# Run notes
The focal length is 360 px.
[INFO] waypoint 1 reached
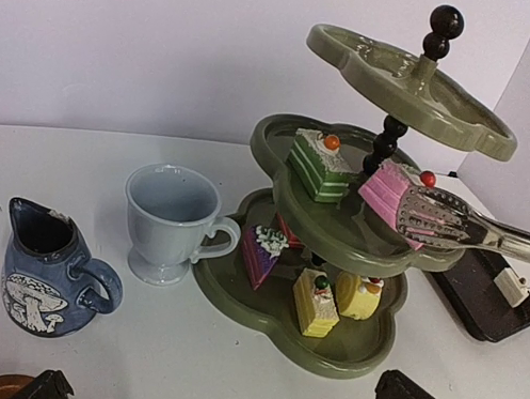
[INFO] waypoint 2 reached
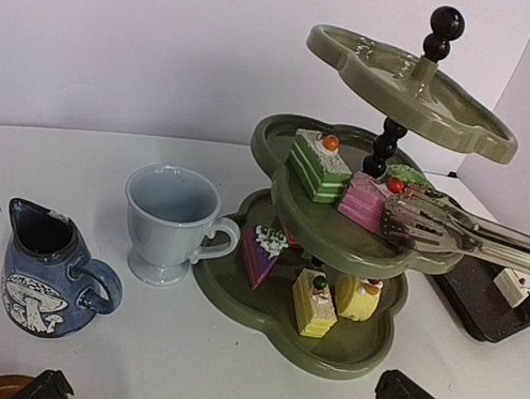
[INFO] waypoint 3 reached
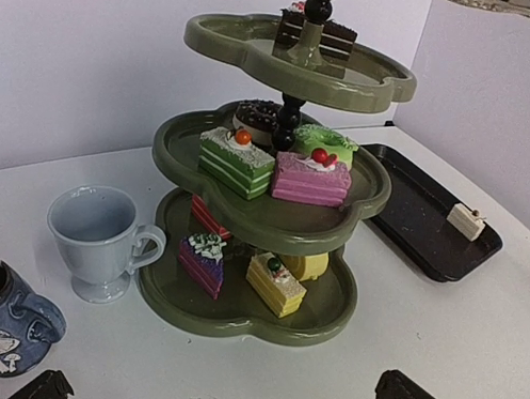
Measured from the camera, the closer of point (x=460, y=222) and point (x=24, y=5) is point (x=24, y=5).
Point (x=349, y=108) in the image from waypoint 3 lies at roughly 22 cm from the camera.
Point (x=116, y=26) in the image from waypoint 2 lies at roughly 45 cm from the camera.
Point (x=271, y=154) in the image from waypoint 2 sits 32 cm from the camera.
